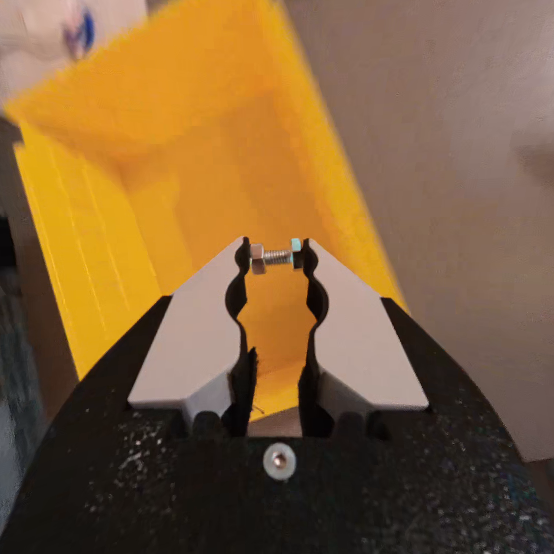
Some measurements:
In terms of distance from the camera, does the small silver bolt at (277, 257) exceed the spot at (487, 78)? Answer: No
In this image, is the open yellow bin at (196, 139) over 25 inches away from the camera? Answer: No
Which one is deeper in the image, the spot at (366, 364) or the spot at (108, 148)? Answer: I'd go with the spot at (108, 148).
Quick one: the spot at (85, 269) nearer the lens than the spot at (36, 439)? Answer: Yes
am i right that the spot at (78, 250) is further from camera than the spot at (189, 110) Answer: No
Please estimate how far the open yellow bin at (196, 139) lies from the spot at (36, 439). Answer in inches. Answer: Straight line: 60.6 inches.
